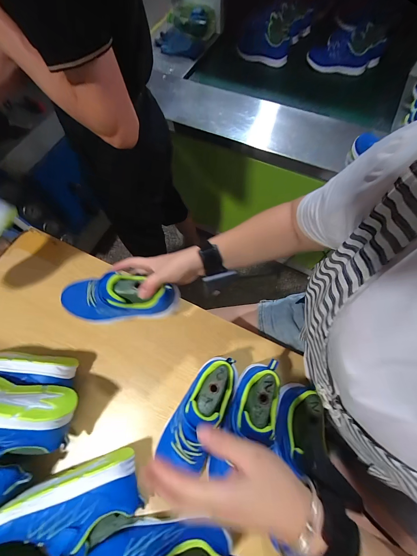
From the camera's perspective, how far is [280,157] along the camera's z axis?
751 mm

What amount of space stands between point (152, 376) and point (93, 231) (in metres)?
1.003

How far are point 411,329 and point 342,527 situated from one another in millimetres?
194

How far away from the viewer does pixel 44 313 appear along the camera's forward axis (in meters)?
0.538

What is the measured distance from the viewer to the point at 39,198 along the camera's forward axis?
0.952 metres

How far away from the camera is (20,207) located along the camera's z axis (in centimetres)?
92.6

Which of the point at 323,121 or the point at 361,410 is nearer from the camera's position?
the point at 361,410

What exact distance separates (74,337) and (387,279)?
557 millimetres

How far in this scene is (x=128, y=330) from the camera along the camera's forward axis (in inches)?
20.13

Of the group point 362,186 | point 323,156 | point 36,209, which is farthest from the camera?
point 36,209

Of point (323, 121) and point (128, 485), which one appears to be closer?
point (128, 485)

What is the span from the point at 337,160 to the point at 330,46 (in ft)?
1.796

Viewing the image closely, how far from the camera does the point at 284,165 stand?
0.791 metres

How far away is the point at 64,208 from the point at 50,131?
301 millimetres

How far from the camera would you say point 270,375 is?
38.9 cm

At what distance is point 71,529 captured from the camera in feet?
1.124

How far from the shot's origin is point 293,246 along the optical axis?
0.433 metres

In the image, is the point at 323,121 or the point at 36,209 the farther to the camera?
the point at 36,209

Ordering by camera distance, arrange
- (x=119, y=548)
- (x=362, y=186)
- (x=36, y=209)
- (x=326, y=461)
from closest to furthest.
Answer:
(x=362, y=186)
(x=326, y=461)
(x=119, y=548)
(x=36, y=209)

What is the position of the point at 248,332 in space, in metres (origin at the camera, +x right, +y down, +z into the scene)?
(0.084, 0.115, 0.501)

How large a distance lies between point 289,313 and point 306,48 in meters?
1.303

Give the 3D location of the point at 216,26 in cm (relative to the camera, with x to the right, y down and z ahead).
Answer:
(3.2, -108.5, 102.1)

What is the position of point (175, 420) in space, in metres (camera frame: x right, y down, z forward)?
(-0.057, 0.245, 0.406)
